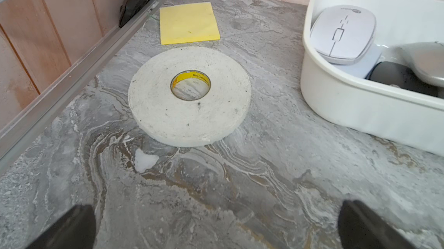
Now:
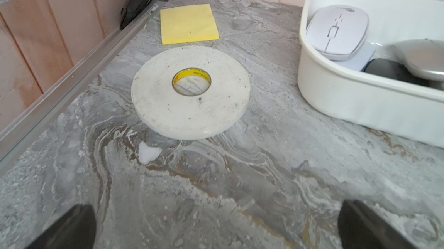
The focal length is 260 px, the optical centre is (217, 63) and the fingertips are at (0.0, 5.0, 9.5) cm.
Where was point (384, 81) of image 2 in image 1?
[390, 89]
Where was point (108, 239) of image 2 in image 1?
out of view
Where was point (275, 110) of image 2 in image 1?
[277, 115]
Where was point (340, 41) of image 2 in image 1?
[346, 44]
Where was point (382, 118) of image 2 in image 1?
[388, 126]
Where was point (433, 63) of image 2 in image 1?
[443, 69]
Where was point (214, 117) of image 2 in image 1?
[213, 123]
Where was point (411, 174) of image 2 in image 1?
[418, 186]
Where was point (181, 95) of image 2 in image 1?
[180, 99]
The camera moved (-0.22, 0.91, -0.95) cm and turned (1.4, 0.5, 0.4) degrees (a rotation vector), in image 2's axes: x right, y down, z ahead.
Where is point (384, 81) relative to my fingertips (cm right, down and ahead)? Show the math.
In image 1: (390, 89)
Lens distortion: small
Corrected for the turn = (390, 89) rotated by (-1.4, -0.5, -0.4) degrees = (387, 94)
Shift in y = 94 − 81 = 13 px
Pixels from centre = 94 − 63 = 31 px
Depth = (focal length × move down − pixels from centre × move ahead) ÷ shift = (260 × 0.91 − 31 × (-0.95)) ÷ 13 = (236.6 − (-29.45)) ÷ 13 = 266.05 ÷ 13 = 20.5 cm
Right of the camera = (x − centre x) × depth ÷ focal length = (384 − 217) × 20.5 ÷ 260 = 13.2 cm
Down from the camera = (y − centre y) × depth ÷ focal length = (81 − 63) × 20.5 ÷ 260 = 1.4 cm
From the fingertips = (right, down, depth) − fingertips = (13.2, 1.4, 20.5) − (0.0, 5.0, 9.5) = (13.2, -3.6, 11.0) cm
Between the fingers? no
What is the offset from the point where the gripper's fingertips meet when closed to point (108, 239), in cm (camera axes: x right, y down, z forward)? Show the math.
In image 1: out of view, so can't triangulate
Depth ≈ 17.4 cm
Right of the camera ≈ -7.3 cm
Down from the camera ≈ 11.0 cm
From the fingertips = (right, down, depth) − fingertips = (-7.3, 11.0, 17.4) − (0.0, 5.0, 9.5) = (-7.3, 6.0, 7.9) cm
Between the fingers? no
